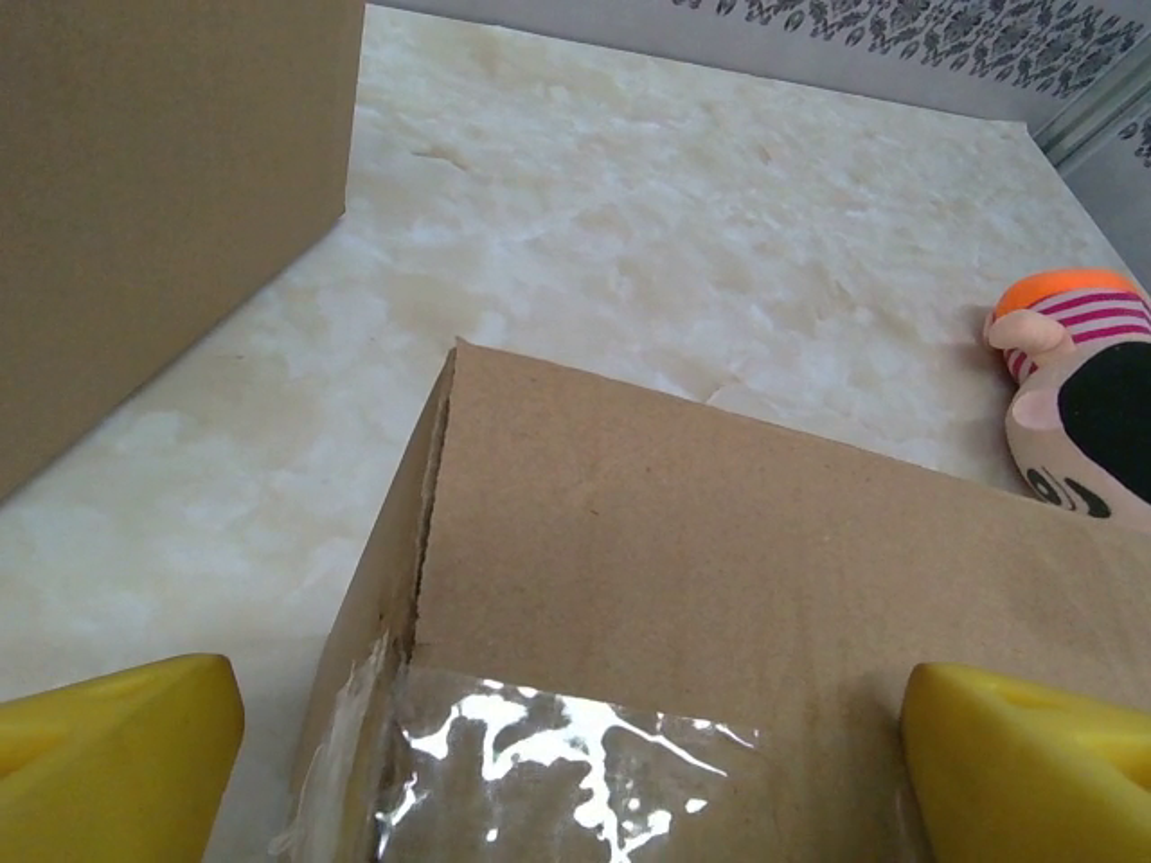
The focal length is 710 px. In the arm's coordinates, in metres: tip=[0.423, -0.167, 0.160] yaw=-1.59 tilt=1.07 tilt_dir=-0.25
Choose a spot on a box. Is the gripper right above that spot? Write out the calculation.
Box: pixel (177, 133)
Spot straight below the gripper: (569, 695)
Error right in the image ≈ -0.088 m
Error up in the image ≈ 0.138 m
Image right, in the arm's axes = (cos(yaw), sin(yaw)) = (cos(-1.59), sin(-1.59)) = (-0.019, -1.000)
Image up, in the arm's axes = (-sin(yaw), cos(yaw)) = (1.000, -0.019)
Move = error right × image right + error up × image up = -0.088 × (-0.019, -1.000) + 0.138 × (1.000, -0.019) = (0.140, 0.085) m
New position = tip + move = (0.423, -0.167) + (0.140, 0.085) = (0.563, -0.082) m
Length of the move = √(0.140² + 0.085²) = 0.164 m
Lined up (within 0.02 m)? 0.164 ≥ 0.02, so no
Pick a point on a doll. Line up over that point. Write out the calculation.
Doll: pixel (1069, 331)
Spot straight below the gripper: (569, 695)
Error right in the image ≈ 0.336 m
Error up in the image ≈ 0.242 m
Image right, in the arm's axes = (cos(yaw), sin(yaw)) = (cos(-1.59), sin(-1.59)) = (-0.019, -1.000)
Image up, in the arm's axes = (-sin(yaw), cos(yaw)) = (1.000, -0.019)
Move = error right × image right + error up × image up = 0.336 × (-0.019, -1.000) + 0.242 × (1.000, -0.019) = (0.236, -0.341) m
New position = tip + move = (0.423, -0.167) + (0.236, -0.341) = (0.659, -0.508) m
Length of the move = √(0.236² + (-0.341)²) = 0.415 m
Lined up before the move (within 0.02 m)? 0.415 ≥ 0.02, so no
